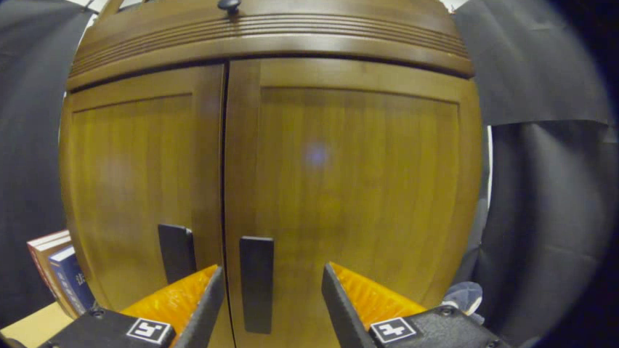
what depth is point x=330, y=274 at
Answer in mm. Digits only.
132
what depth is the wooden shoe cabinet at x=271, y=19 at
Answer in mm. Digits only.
194
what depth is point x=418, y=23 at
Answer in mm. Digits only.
203
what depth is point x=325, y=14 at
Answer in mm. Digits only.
197
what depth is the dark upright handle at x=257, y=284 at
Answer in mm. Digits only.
213
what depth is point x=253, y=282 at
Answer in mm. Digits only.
213
